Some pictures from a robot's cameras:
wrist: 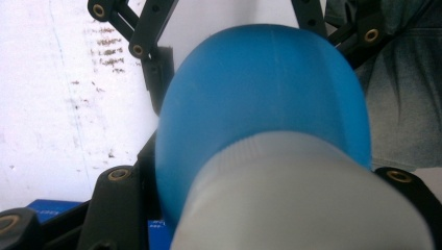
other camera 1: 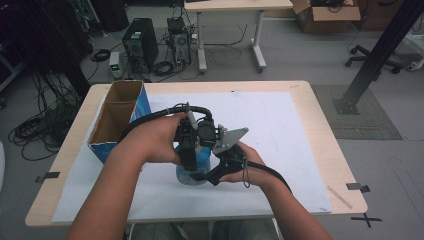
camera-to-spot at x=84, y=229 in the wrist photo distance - 2.6 inches.
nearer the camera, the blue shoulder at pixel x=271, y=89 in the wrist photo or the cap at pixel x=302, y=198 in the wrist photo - The cap.
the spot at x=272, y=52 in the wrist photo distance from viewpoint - 3.4 inches.
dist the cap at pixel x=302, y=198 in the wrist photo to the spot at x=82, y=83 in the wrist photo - 11.8 inches.
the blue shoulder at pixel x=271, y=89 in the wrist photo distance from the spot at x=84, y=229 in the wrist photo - 2.9 inches.
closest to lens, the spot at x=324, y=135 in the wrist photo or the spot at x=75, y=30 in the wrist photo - The spot at x=324, y=135 in the wrist photo.
